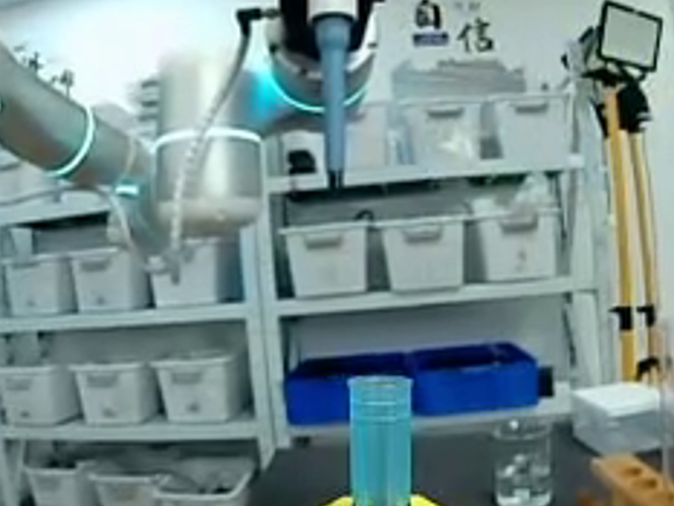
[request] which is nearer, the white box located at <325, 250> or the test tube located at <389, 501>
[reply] the test tube
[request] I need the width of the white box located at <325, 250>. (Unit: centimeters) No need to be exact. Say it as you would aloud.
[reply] twenty-five centimetres
